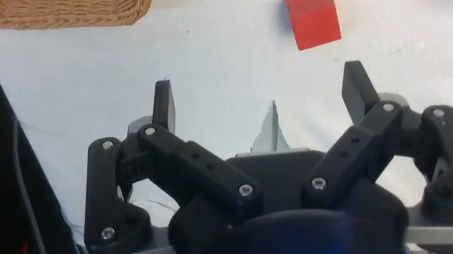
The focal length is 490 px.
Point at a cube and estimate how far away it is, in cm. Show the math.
Position in the image: (314, 16)
Endpoints: (290, 23), (336, 9)
Apparent span = √((336 - 290)² + (23 - 9)²) = 48 px
True span ≈ 5.1 cm
Depth = focal length · true span / apparent span = 490 · 5.1 / 48 = 52.1 cm
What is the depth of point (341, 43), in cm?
62.3
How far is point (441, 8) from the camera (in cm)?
58.5
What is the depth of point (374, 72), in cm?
65.7
